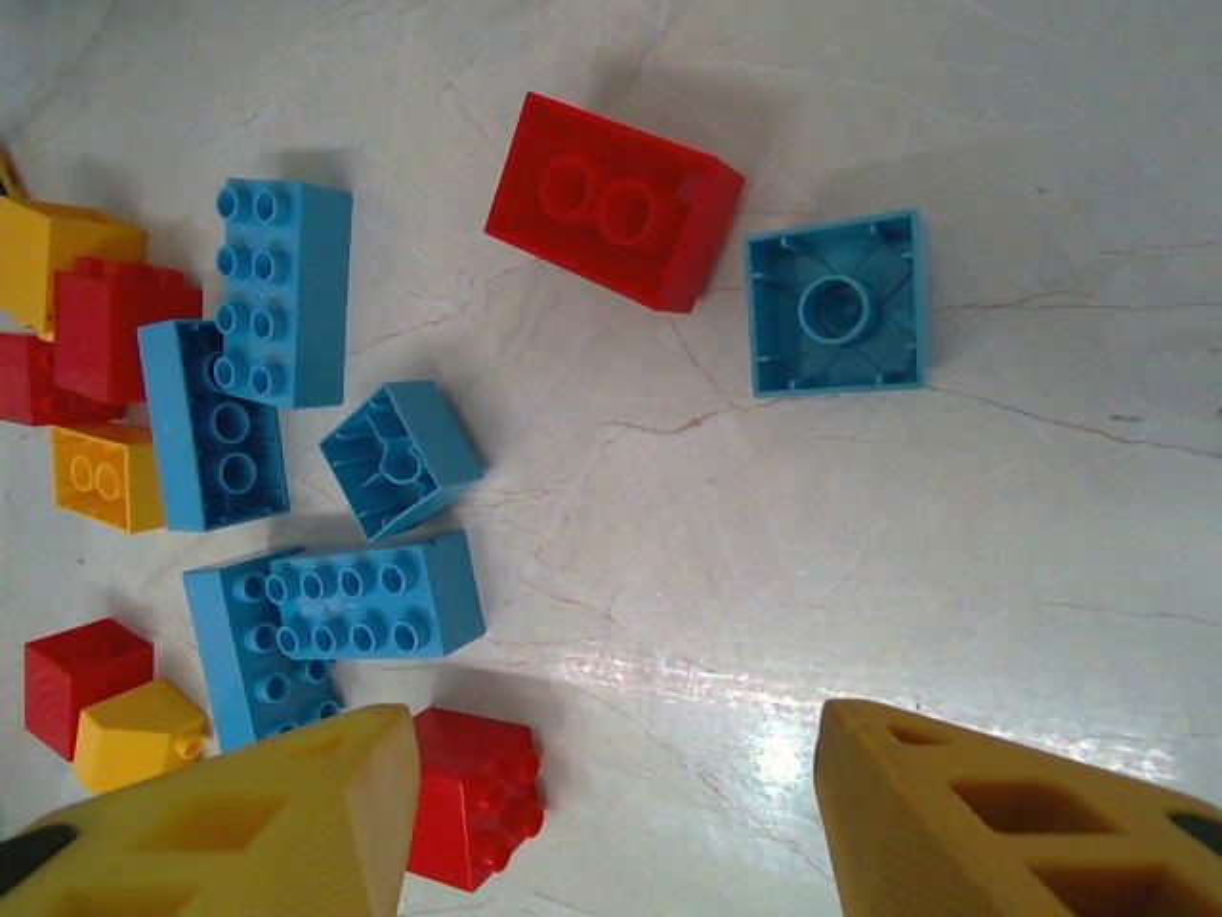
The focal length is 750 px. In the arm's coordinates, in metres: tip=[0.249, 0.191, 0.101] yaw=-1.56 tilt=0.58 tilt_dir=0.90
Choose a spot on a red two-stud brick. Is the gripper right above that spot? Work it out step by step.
Red two-stud brick: at (613, 197)
Spot straight below the gripper: (792, 575)
Error right in the image ≈ -0.033 m
Error up in the image ≈ 0.083 m
Image right, in the arm's axes = (cos(yaw), sin(yaw)) = (cos(-1.56), sin(-1.56)) = (0.011, -1.000)
Image up, in the arm's axes = (-sin(yaw), cos(yaw)) = (1.000, 0.011)
Move = error right × image right + error up × image up = -0.033 × (0.011, -1.000) + 0.083 × (1.000, 0.011) = (0.083, 0.034) m
Goal = tip + move = (0.249, 0.191) + (0.083, 0.034) = (0.332, 0.225) m
Length of the move = √(0.083² + 0.034²) = 0.090 m
Lined up (within 0.02 m)? 0.090 ≥ 0.02, so no
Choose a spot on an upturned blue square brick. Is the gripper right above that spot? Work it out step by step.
Upturned blue square brick: at (835, 300)
Spot straight below the gripper: (792, 575)
Error right in the image ≈ 0.012 m
Error up in the image ≈ 0.060 m
Image right, in the arm's axes = (cos(yaw), sin(yaw)) = (cos(-1.56), sin(-1.56)) = (0.011, -1.000)
Image up, in the arm's axes = (-sin(yaw), cos(yaw)) = (1.000, 0.011)
Move = error right × image right + error up × image up = 0.012 × (0.011, -1.000) + 0.060 × (1.000, 0.011) = (0.060, -0.011) m
Goal = tip + move = (0.249, 0.191) + (0.060, -0.011) = (0.309, 0.180) m
Length of the move = √(0.060² + (-0.011)²) = 0.061 m
Lined up (within 0.02 m)? 0.061 ≥ 0.02, so no
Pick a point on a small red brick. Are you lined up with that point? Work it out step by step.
Small red brick: at (478, 801)
Spot straight below the gripper: (792, 575)
Error right in the image ≈ -0.073 m
Error up in the image ≈ -0.061 m
Image right, in the arm's axes = (cos(yaw), sin(yaw)) = (cos(-1.56), sin(-1.56)) = (0.011, -1.000)
Image up, in the arm's axes = (-sin(yaw), cos(yaw)) = (1.000, 0.011)
Move = error right × image right + error up × image up = -0.073 × (0.011, -1.000) + (-0.061) × (1.000, 0.011) = (-0.062, 0.072) m
Goal = tip + move = (0.249, 0.191) + (-0.062, 0.072) = (0.187, 0.263) m
Length of the move = √((-0.062)² + 0.072²) = 0.095 m
Lined up (within 0.02 m)? 0.095 ≥ 0.02, so no
